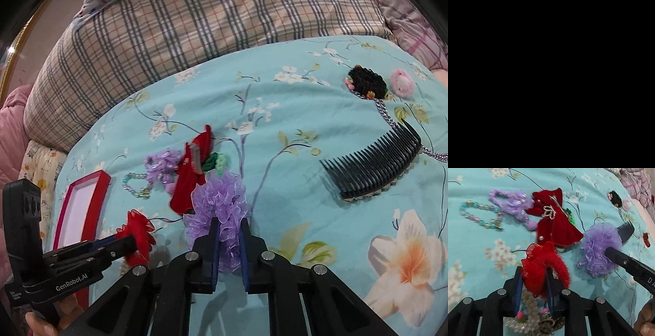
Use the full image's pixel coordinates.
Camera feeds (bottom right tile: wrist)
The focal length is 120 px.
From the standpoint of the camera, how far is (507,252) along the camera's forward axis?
153 mm

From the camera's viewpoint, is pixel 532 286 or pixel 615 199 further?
pixel 615 199

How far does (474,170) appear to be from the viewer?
14.3 centimetres

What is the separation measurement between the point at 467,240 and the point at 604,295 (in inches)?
9.51

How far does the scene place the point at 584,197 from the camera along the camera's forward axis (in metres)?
0.255

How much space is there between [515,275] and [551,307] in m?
0.045

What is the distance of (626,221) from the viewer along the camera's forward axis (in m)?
0.328

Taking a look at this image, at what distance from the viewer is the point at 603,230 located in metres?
0.166

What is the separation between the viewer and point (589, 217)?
0.789 ft

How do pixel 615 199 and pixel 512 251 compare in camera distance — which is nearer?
pixel 512 251

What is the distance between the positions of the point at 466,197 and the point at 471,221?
0.051 metres

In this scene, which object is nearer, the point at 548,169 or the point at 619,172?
the point at 548,169

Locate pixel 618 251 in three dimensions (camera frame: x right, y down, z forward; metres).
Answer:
(0.100, 0.002, 0.152)

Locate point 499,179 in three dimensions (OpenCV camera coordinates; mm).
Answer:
(-96, -139, 173)

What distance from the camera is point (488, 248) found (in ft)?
0.454

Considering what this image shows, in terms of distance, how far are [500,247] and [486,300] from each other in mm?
97

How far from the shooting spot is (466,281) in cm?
10.9
